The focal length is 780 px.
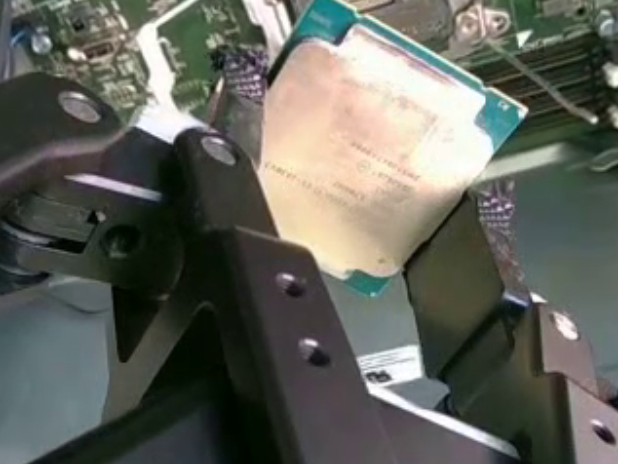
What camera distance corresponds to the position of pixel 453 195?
14.9 centimetres

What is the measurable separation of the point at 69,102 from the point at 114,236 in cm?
1.9

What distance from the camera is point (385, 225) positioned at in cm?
14.6

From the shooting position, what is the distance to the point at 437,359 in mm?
137

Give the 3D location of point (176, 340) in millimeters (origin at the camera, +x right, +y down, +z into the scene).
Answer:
(-16, 13, 92)

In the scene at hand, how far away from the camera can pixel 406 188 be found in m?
0.142

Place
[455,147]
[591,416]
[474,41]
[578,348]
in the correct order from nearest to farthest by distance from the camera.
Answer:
[591,416], [578,348], [455,147], [474,41]

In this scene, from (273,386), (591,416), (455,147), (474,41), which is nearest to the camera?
(273,386)

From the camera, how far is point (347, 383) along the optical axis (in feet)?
0.255

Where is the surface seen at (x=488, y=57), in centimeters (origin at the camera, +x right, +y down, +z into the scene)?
(7.4, -7.2, 31.9)

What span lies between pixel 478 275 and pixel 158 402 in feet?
0.252

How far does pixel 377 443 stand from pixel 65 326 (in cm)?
30.6

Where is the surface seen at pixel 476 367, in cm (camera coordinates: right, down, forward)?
(2.7, 2.2, 12.7)

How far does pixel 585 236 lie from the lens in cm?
29.7

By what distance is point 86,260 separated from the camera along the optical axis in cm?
10.3

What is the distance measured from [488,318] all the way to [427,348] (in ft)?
0.052

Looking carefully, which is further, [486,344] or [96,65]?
[96,65]

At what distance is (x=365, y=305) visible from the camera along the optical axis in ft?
0.990

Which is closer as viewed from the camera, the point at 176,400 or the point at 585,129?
the point at 176,400

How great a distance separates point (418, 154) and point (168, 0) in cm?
19.9

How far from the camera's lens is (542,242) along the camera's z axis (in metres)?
0.302

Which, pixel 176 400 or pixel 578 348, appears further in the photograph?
pixel 578 348

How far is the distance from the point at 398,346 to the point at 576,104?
0.134 m
